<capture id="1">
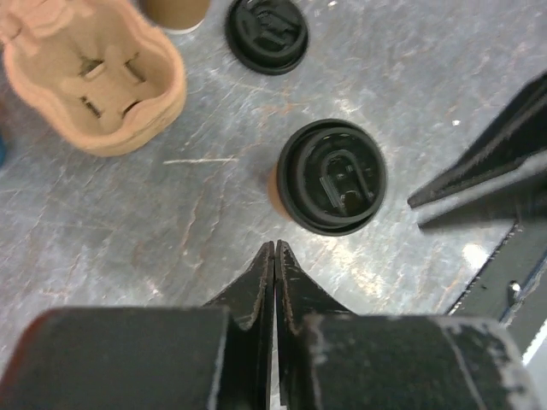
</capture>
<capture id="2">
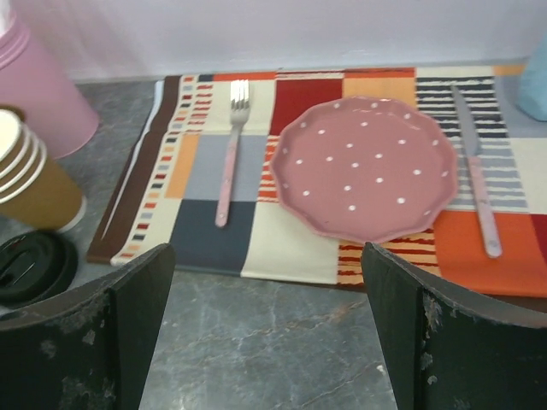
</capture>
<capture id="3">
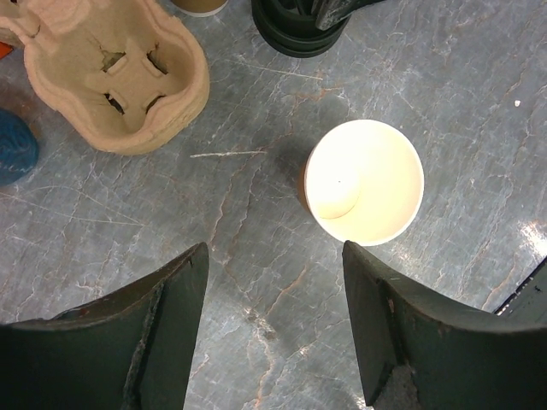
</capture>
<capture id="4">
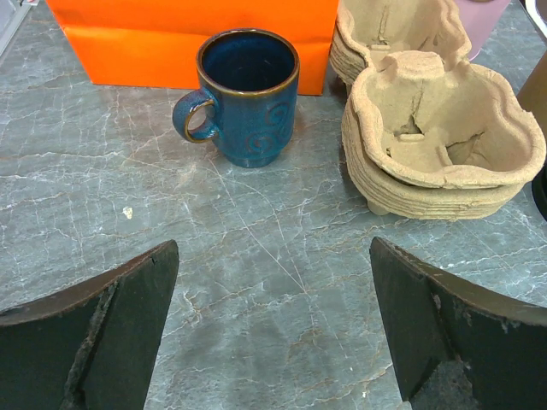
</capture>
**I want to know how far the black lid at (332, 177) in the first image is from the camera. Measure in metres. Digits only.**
0.25

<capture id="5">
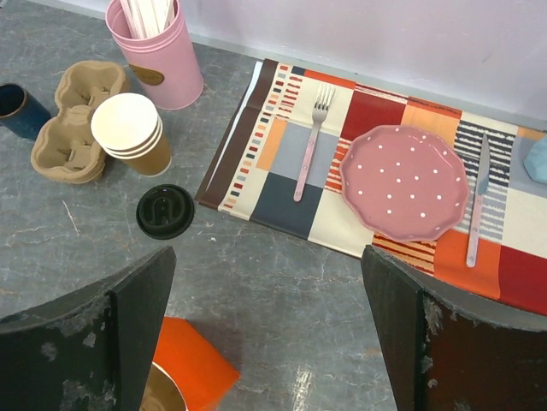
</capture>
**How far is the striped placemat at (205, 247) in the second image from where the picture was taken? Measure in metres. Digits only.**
0.36

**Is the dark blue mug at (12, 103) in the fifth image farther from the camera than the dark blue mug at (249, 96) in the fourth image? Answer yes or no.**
yes

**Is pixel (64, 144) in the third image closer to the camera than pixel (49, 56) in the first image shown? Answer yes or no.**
no

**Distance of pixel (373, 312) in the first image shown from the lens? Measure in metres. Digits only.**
0.36

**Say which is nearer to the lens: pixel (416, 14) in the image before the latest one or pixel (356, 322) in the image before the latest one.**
pixel (356, 322) in the image before the latest one

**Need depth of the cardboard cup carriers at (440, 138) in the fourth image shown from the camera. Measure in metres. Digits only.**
0.24

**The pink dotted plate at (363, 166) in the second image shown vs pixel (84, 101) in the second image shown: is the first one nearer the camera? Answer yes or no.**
yes

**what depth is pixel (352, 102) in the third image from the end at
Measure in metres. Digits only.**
0.33

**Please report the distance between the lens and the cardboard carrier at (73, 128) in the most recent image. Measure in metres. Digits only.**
0.52

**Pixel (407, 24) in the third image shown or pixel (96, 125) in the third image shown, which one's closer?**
pixel (96, 125) in the third image shown

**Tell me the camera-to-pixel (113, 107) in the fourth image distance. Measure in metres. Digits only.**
0.29

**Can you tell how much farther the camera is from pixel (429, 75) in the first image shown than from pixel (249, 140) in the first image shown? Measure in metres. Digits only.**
0.07

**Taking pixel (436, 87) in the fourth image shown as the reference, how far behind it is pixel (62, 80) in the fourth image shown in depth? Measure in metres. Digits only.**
0.08

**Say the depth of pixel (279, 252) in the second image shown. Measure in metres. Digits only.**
0.34

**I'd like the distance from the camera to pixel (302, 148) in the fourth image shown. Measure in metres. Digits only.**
0.27

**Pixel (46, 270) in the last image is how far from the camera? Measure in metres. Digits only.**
0.50

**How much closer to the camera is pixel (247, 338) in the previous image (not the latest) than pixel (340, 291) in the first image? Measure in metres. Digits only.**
0.15

